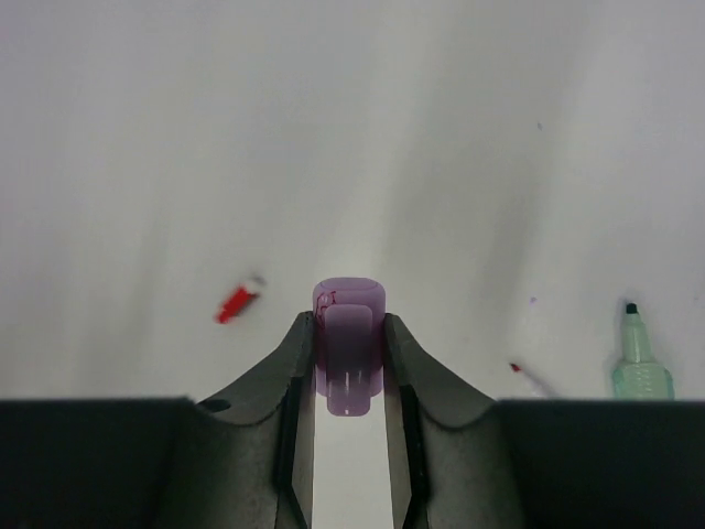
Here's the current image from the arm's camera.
Relative to the camera, is the point at (x=564, y=67) farther off than the point at (x=7, y=207)? Reply YES or NO.
NO
Relative to the camera, is the point at (x=46, y=94) farther off than the point at (x=402, y=194)? Reply YES or NO.
YES
Could you estimate how far the point at (x=291, y=302) is from the camera, in cm? Leave out the unit.
28.9
